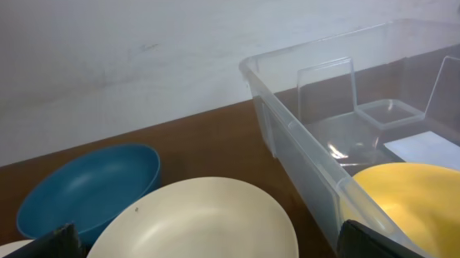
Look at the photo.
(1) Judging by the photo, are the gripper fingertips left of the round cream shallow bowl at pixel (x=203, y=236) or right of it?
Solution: right
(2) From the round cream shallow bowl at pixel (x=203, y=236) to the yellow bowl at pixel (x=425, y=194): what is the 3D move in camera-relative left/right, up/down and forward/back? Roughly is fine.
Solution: 210 mm right, 61 mm up, 62 mm back
